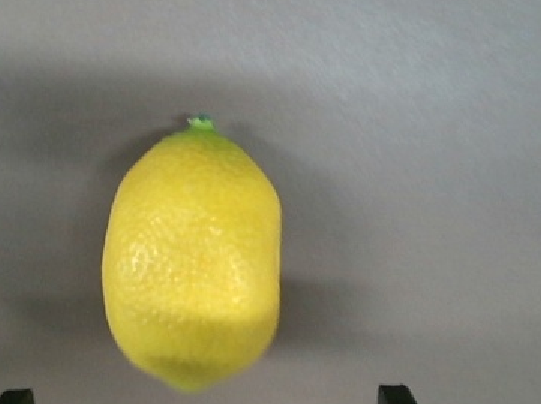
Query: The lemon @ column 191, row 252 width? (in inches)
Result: 2.2
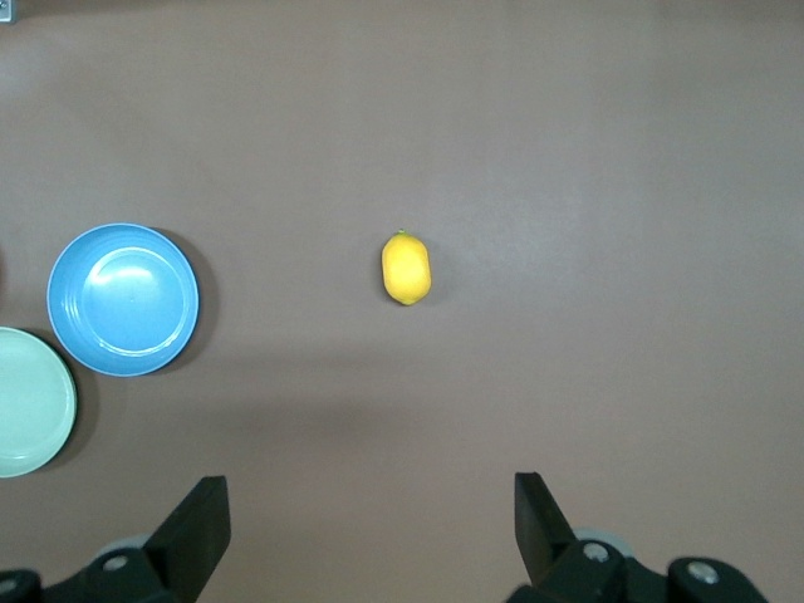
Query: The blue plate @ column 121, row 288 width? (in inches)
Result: 7.8
